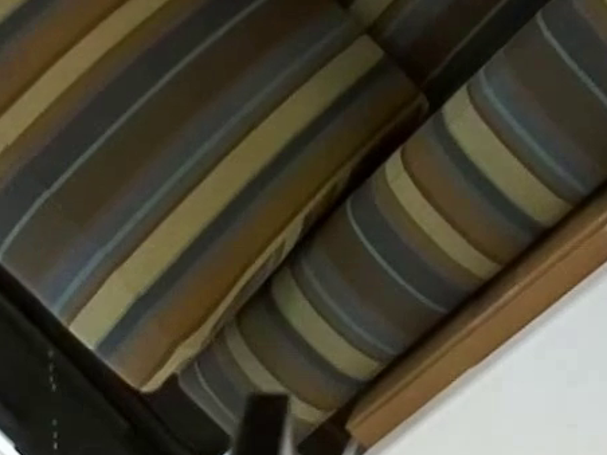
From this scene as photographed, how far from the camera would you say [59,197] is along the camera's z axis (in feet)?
2.533

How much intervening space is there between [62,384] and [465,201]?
648mm

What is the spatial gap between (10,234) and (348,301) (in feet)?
0.883

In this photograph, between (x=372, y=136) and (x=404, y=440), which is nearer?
(x=404, y=440)

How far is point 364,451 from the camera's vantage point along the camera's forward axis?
0.820 meters

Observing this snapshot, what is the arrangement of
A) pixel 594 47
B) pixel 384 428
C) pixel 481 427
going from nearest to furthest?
pixel 594 47 → pixel 481 427 → pixel 384 428

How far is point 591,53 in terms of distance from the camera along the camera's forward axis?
0.695 metres

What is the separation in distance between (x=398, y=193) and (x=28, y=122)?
287 mm

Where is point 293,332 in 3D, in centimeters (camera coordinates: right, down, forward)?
(-0.8, 9.0, 84.1)

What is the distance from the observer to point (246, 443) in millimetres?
136

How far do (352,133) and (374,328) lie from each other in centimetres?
16.6

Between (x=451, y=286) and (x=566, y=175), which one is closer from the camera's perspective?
(x=566, y=175)

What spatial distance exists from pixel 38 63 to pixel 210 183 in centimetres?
15.7

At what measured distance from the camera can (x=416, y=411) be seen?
78.4 cm

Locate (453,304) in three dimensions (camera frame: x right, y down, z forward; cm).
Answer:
(12.2, 6.2, 79.4)

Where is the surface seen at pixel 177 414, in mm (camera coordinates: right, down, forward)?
(-147, 221, 1160)

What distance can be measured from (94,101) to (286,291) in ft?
0.709

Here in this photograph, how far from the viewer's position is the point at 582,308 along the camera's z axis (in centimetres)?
69.2

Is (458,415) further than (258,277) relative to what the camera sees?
No

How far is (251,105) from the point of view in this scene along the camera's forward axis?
2.692 ft

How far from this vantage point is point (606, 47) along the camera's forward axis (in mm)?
689

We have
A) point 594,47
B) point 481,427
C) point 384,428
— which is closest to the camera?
point 594,47

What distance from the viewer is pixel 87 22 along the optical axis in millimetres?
806
